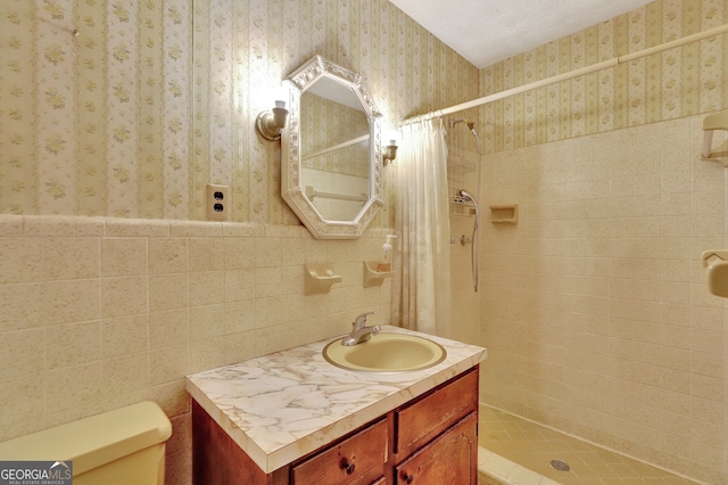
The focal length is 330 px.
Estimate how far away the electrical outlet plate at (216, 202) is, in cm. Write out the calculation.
Edges: (217, 184), (217, 221)
Actual span ~ 12.9 cm
Span in pixels = 221 - 184 = 37 px
Depth = focal length * actual span / span in pixels = 330 * 12.9 / 37 = 115.1 cm
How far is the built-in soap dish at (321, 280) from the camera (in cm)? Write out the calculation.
Edges: (304, 278), (342, 279)
Actual span ~ 16.4 cm
Span in pixels = sqrt((342 - 304)**2 + (279 - 278)**2) = 38 px
Depth = focal length * actual span / span in pixels = 330 * 16.4 / 38 = 142.4 cm
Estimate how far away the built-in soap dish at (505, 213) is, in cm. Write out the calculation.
Edges: (490, 214), (518, 214)
Actual span ~ 20.0 cm
Span in pixels = 518 - 490 = 28 px
Depth = focal length * actual span / span in pixels = 330 * 20.0 / 28 = 235.7 cm
